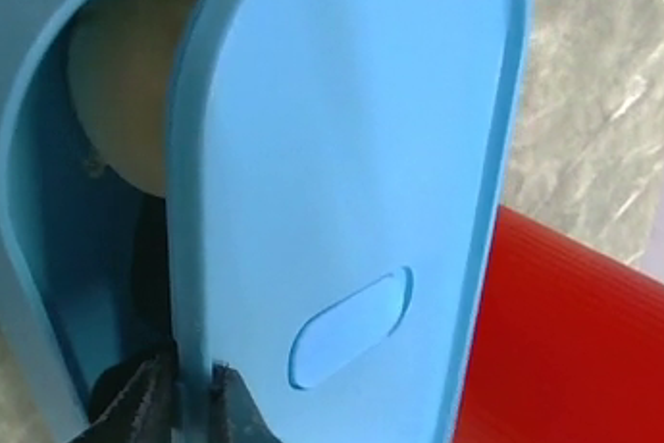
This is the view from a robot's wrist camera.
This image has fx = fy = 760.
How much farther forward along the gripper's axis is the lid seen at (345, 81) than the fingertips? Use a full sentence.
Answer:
The remaining forward travel before the fingers are even with the lid seen at (345, 81) is 3.9 cm.
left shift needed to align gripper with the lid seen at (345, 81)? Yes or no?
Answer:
No
